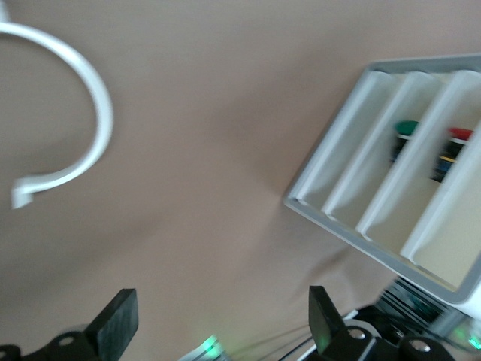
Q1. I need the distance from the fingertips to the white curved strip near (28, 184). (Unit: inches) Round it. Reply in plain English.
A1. From the end effector fingertips to the white curved strip near (28, 184) it is 11 inches.

